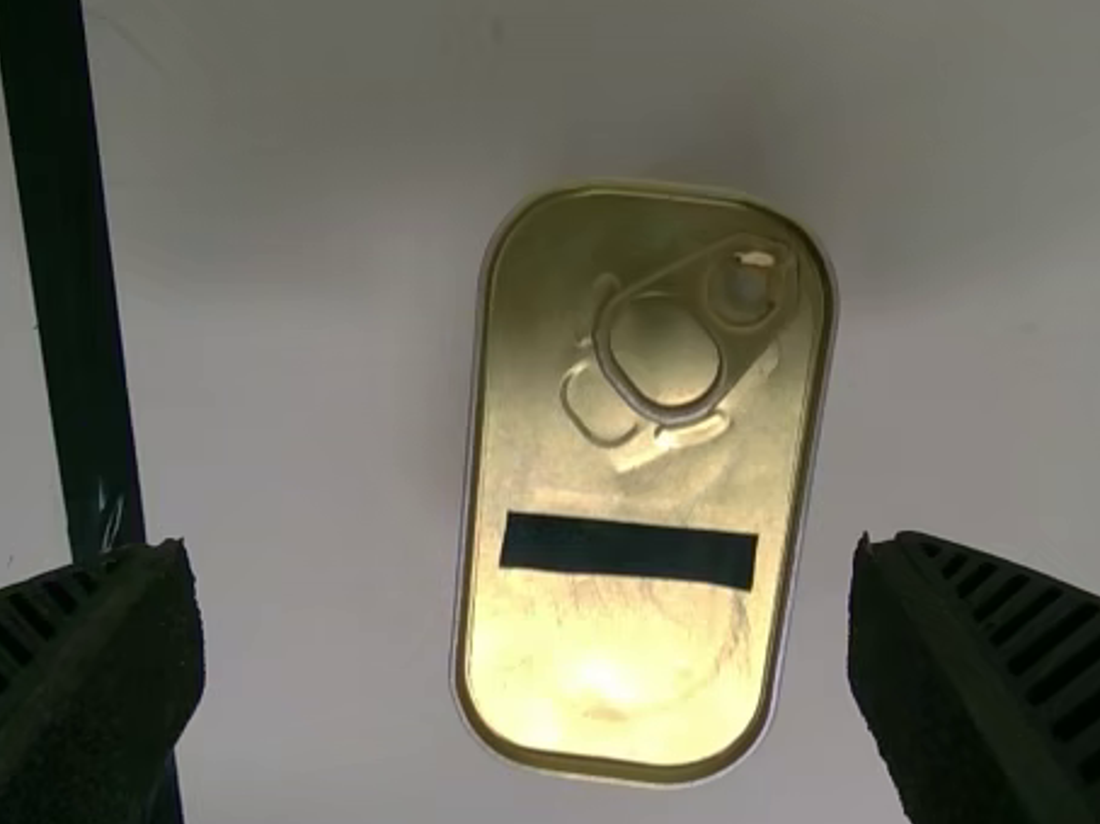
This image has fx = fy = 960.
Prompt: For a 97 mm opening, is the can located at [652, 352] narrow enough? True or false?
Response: True

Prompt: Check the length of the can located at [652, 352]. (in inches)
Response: 4.0

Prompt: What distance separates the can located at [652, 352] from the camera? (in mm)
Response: 153

